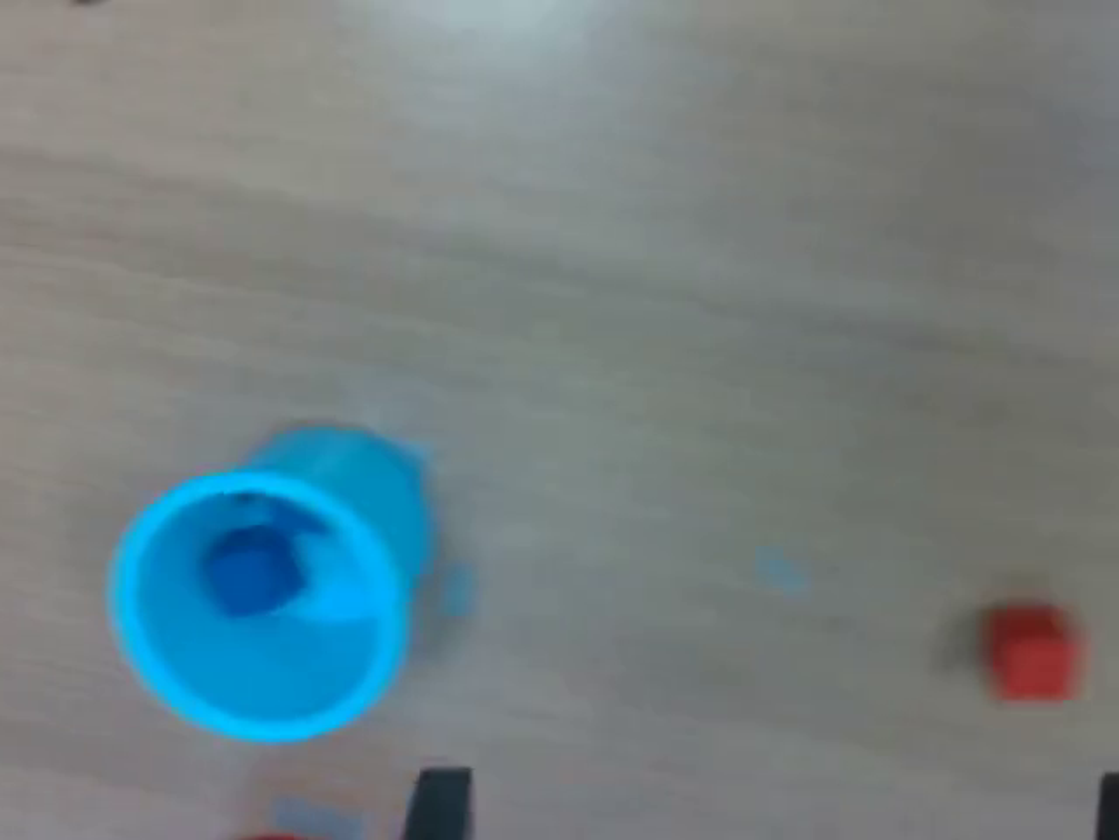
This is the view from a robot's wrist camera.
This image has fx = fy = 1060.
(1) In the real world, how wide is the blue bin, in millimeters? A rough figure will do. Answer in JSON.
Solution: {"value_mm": 116}
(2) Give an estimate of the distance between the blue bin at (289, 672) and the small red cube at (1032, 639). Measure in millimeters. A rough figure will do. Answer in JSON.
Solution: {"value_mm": 269}
